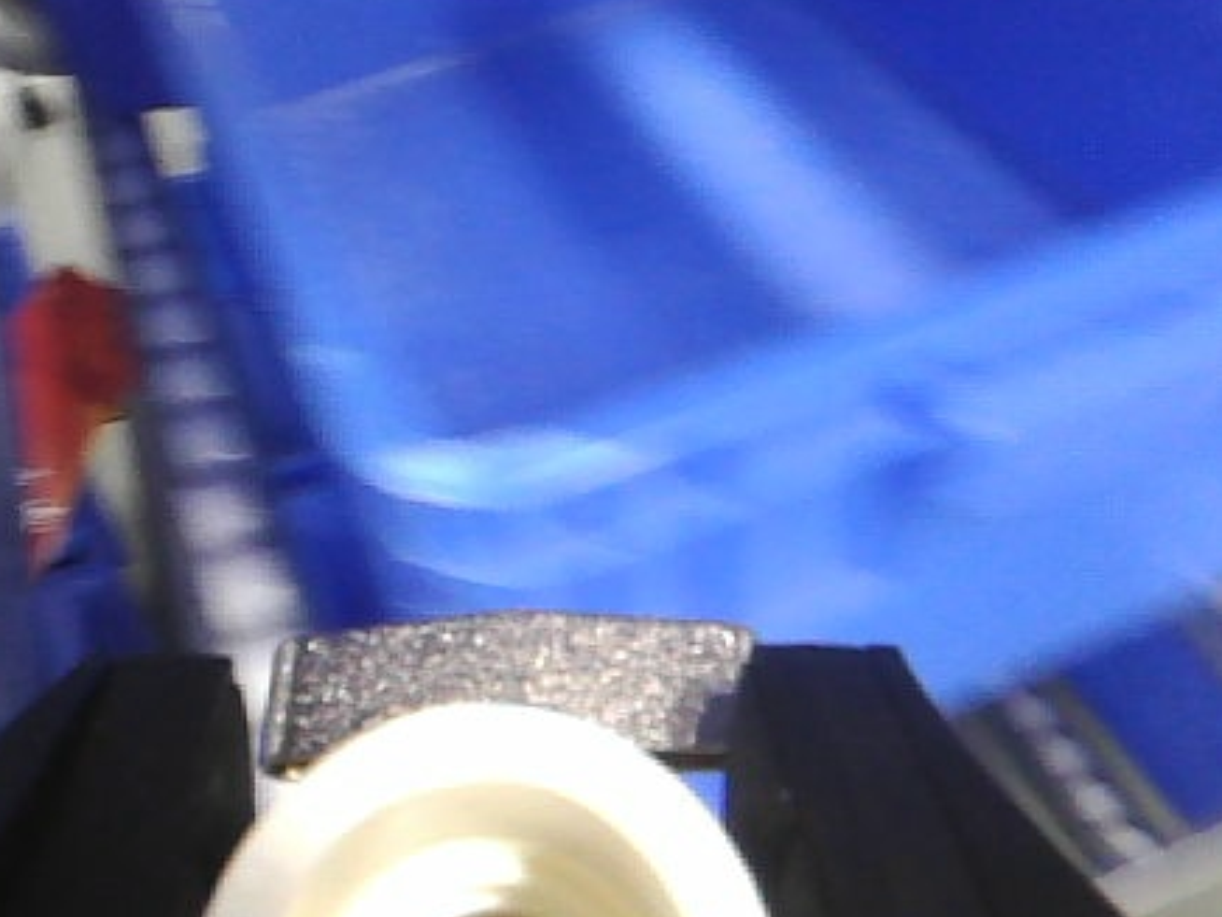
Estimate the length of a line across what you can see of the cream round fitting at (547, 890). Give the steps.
Real size ≈ 3.5 cm
Edges: (220, 890), (755, 890)
Size in pixels = 755 − 220 = 535 px
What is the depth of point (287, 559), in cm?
46.4
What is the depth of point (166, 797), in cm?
9.1
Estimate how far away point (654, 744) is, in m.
0.115
